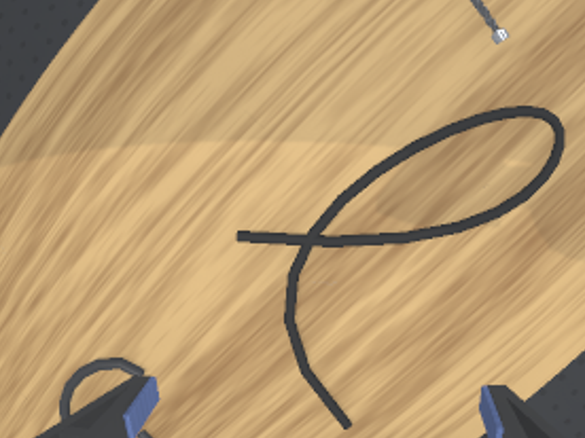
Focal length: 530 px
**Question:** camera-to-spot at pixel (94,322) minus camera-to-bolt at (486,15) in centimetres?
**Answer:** Approximately 6.4 cm

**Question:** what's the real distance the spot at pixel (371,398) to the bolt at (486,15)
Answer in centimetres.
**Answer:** Approximately 19.7 cm

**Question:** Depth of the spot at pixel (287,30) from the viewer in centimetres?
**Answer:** Approximately 23.7 cm

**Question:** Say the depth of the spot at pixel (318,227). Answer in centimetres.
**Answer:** Approximately 24.5 cm

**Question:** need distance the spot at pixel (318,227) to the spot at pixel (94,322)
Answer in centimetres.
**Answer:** Approximately 13.9 cm

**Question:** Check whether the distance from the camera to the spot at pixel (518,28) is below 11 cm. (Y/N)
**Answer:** N

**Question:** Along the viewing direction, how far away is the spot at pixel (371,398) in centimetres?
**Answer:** Approximately 26.3 cm

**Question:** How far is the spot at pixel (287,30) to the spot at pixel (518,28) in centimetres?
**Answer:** Approximately 10.7 cm

